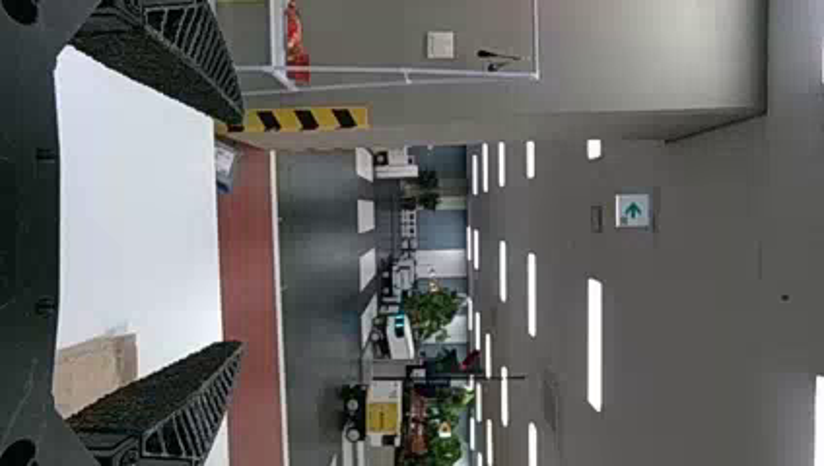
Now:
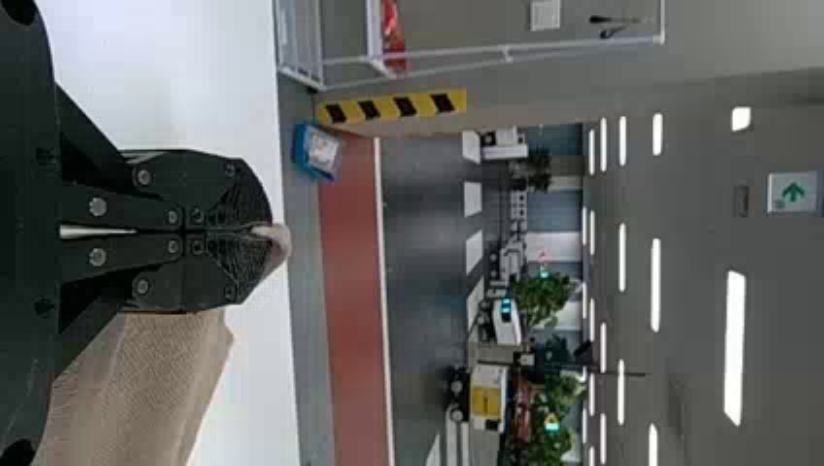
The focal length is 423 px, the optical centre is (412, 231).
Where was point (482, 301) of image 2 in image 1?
[376, 318]
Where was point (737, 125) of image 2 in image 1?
[592, 154]
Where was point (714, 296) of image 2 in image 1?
[578, 301]
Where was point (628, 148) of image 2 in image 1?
[506, 171]
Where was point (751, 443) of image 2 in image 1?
[611, 426]
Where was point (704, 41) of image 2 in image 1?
[568, 81]
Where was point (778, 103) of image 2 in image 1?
[620, 138]
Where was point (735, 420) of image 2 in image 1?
[597, 407]
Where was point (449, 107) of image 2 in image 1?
[351, 123]
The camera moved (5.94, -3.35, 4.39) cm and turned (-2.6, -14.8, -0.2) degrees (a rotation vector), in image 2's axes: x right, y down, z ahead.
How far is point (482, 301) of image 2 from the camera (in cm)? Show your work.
Same point in image 1: (376, 318)
Lens distortion: small
Corrected for the turn = (376, 318) rotated by (2.6, 14.8, 0.2) degrees = (486, 299)
Parallax in x = 486 - 482 = 4 px, too small to triangulate
Depth by eye ≈ 826.2 cm
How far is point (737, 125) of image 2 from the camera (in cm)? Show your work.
Same point in image 1: (592, 154)
Lens distortion: small
Corrected for the turn = (592, 154) rotated by (2.6, 14.8, 0.2) degrees = (744, 120)
Parallax in x = 744 - 737 = 7 px, too small to triangulate
Depth by eye ≈ 335.1 cm
